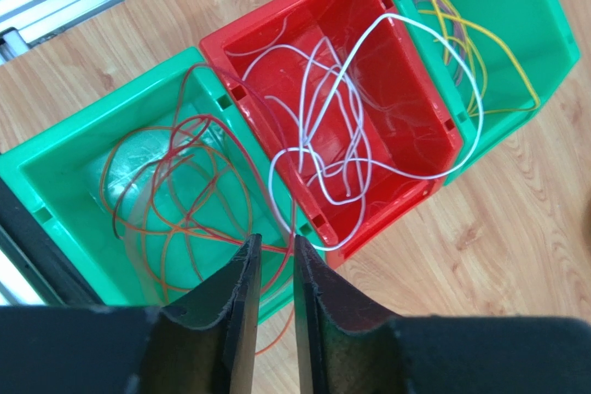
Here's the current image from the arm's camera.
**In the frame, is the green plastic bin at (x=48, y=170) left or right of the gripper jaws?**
left

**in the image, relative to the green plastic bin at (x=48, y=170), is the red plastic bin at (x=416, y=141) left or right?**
right

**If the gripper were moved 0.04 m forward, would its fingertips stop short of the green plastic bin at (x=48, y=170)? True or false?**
true

